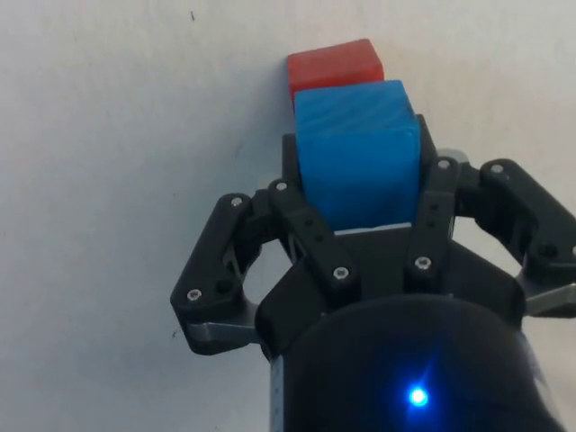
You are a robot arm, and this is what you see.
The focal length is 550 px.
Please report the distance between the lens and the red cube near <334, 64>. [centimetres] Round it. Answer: Around 29 centimetres.
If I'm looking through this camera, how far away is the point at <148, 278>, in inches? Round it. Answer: 16 inches or so.
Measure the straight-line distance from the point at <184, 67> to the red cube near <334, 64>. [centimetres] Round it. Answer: Just about 9 centimetres.
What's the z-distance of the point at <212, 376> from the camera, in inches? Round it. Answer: Somewhere near 19 inches.
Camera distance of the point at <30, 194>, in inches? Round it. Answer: Somewhere near 14 inches.
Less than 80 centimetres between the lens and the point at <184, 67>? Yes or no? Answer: Yes
